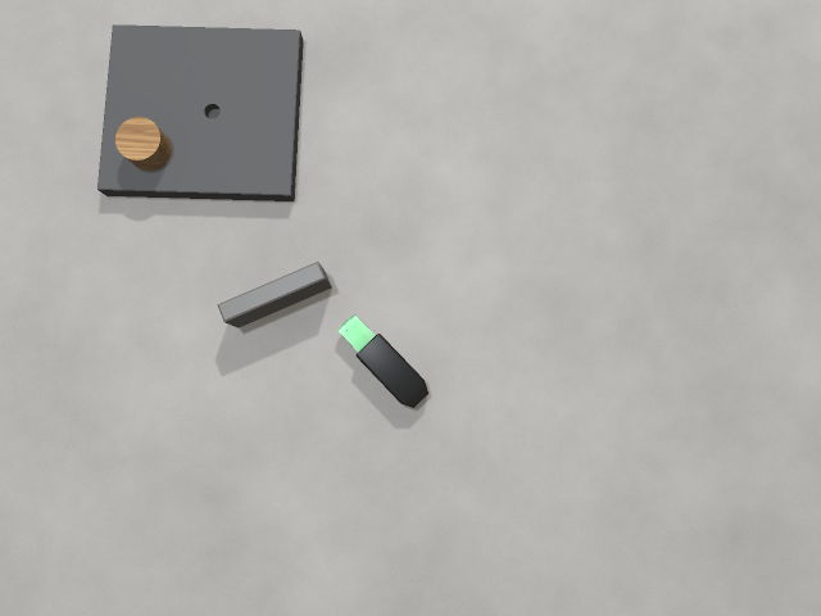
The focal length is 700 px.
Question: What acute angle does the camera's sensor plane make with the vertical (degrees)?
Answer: 82

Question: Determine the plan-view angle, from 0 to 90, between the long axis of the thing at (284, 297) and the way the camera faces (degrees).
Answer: 68

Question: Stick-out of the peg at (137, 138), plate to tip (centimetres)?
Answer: 1.6

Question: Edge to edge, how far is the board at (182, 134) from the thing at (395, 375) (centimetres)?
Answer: 6.8

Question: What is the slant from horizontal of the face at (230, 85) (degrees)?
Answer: 0

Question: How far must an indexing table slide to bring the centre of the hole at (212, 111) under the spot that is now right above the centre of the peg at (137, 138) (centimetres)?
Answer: 3.7

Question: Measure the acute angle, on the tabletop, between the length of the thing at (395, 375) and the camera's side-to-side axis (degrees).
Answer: 46

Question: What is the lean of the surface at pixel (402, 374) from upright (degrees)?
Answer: 90

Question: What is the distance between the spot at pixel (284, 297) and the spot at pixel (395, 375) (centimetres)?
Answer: 6.4

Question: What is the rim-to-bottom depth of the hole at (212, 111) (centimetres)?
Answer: 0.6

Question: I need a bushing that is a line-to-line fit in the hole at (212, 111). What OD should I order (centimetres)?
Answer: 0.8

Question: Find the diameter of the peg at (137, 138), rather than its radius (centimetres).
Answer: 2.2

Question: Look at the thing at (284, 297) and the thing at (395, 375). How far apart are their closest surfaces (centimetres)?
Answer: 1.9

